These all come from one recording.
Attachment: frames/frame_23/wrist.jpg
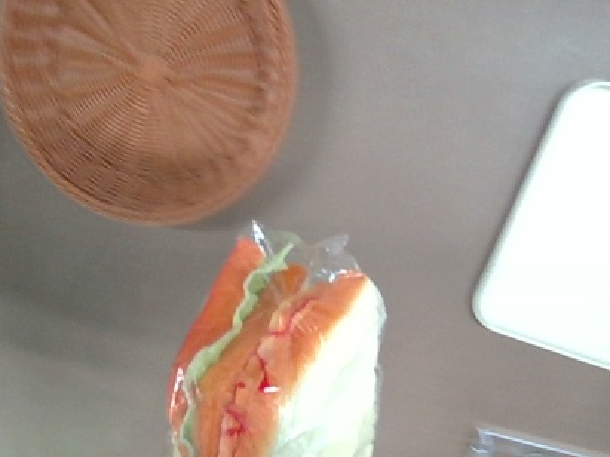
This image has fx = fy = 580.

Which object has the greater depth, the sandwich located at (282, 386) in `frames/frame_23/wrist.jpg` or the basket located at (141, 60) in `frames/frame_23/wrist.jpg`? The basket.
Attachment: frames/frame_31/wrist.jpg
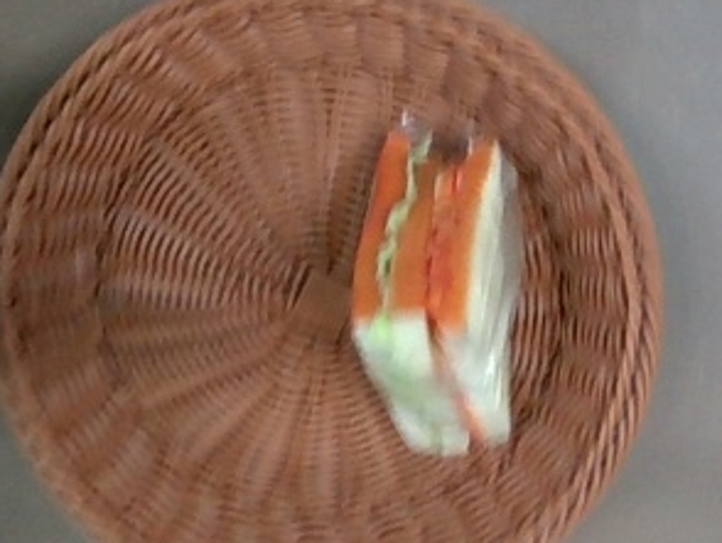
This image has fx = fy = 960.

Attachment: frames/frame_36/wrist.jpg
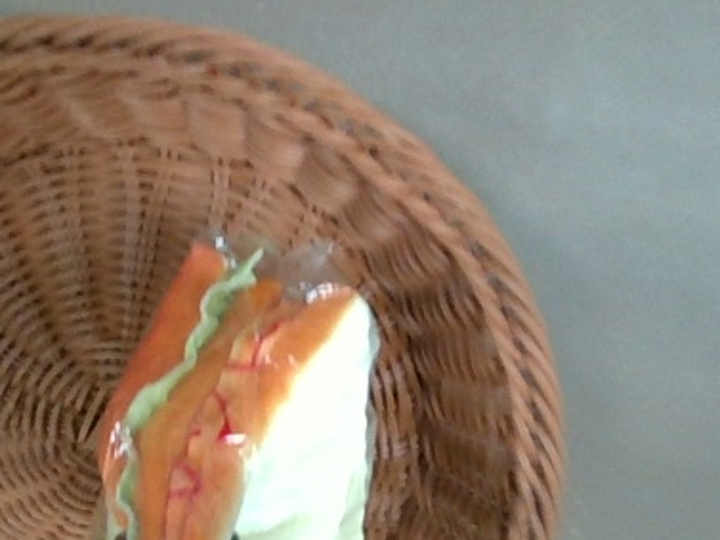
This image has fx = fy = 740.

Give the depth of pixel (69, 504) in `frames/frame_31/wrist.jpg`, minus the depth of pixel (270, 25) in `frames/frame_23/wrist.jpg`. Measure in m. -0.09 metres.
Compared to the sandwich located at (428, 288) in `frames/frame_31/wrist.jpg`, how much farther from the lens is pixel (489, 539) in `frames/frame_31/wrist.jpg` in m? 0.10 metres.
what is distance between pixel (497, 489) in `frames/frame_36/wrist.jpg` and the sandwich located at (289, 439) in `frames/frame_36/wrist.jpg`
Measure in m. 0.13 metres.
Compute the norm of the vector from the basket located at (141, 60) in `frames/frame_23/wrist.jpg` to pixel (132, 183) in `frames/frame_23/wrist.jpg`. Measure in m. 0.12 metres.
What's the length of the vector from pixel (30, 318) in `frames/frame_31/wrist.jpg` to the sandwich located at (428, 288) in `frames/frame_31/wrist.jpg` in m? 0.20 metres.
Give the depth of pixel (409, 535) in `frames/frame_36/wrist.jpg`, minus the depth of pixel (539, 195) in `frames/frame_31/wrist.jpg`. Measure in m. -0.14 metres.
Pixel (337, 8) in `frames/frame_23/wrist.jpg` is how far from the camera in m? 0.56 metres.
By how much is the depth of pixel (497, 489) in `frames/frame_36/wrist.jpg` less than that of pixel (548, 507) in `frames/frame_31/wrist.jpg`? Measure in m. 0.17 metres.
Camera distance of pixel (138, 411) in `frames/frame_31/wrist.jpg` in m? 0.47 metres.
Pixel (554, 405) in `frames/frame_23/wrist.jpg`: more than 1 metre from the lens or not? No.
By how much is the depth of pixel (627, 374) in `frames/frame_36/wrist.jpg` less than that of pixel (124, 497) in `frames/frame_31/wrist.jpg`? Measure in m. 0.15 metres.
